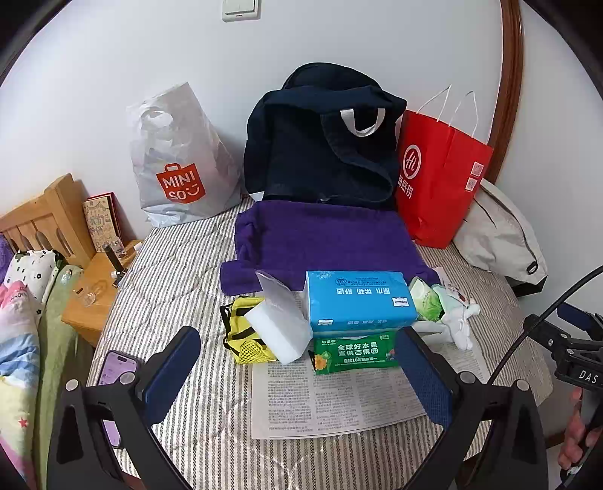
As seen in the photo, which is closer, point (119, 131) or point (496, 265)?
point (496, 265)

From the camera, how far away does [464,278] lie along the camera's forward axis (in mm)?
421

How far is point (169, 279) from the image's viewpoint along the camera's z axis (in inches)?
14.97

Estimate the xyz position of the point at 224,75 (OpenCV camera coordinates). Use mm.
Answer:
(-179, -454, 408)

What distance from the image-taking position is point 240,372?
0.27 m

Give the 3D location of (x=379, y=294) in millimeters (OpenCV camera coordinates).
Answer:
(114, 46, 307)

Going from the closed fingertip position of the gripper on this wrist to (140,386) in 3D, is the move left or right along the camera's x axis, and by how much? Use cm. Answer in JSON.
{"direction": "left", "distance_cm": 5.4}

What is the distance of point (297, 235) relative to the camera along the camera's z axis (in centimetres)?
47.3

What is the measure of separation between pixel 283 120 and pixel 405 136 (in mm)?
303

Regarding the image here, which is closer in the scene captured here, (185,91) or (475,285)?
(185,91)

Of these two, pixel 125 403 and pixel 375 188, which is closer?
pixel 125 403

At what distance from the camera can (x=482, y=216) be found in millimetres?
414

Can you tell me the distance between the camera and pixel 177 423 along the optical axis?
21.2cm

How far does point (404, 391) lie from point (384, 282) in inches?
6.40

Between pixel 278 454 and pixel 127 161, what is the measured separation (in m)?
0.80

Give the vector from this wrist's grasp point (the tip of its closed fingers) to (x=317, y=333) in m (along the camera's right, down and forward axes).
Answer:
(0.026, 0.062, 0.172)

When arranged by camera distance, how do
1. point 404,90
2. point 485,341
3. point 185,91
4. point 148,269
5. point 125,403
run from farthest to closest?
point 404,90 > point 148,269 > point 485,341 > point 185,91 > point 125,403

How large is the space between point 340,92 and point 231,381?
516 mm

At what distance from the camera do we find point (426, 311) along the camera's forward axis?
33.0cm

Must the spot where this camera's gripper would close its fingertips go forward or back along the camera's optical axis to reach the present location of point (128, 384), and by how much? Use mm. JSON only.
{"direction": "back", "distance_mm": 74}

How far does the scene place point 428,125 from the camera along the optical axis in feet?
1.21

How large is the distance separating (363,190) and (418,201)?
0.14 m

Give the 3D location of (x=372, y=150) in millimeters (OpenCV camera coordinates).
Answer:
(179, -268, 489)

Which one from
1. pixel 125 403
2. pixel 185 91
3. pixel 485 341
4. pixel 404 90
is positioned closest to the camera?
pixel 125 403

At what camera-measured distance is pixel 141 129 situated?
28.7 cm

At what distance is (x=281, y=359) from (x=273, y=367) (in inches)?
1.29

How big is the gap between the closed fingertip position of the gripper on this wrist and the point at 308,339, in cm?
16.3
